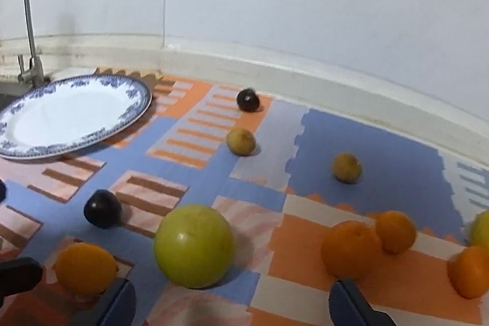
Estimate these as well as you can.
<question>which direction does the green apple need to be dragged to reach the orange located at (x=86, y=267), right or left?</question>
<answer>Left</answer>
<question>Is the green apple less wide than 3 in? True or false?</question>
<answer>True</answer>
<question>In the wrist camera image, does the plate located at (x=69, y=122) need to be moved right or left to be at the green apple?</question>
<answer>Right</answer>
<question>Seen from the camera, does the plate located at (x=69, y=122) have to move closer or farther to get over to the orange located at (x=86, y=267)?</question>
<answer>Closer</answer>
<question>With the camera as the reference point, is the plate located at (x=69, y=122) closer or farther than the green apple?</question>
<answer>Farther</answer>
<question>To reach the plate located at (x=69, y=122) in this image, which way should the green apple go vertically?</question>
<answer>Up</answer>
